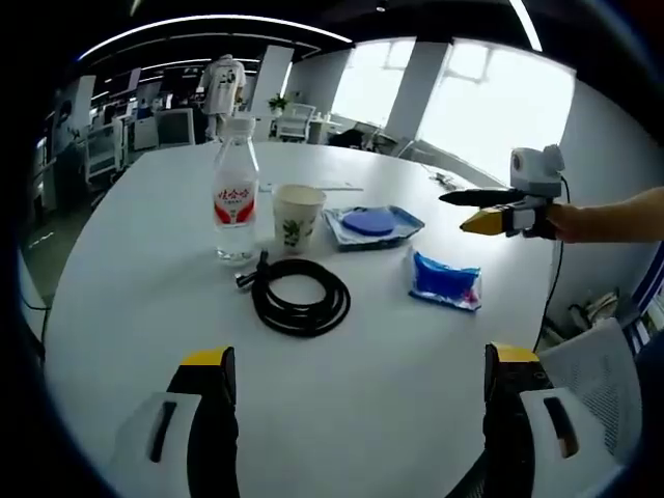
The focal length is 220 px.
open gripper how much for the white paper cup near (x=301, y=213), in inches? Around 2.2 in.
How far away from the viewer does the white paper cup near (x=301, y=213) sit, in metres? Around 0.262 m.
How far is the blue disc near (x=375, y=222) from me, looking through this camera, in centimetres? Around 41.8 cm.
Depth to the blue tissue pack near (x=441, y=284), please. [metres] Around 0.320 m.
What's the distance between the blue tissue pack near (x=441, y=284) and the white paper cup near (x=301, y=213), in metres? Around 0.230 m.
